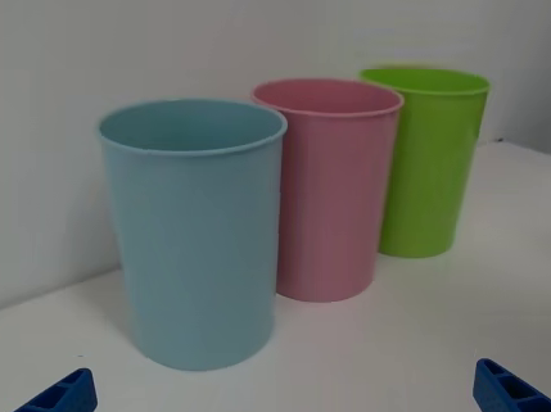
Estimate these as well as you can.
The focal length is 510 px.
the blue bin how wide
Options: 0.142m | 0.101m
0.142m
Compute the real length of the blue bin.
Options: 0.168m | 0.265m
0.265m
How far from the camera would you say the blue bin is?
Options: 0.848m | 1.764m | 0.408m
0.408m
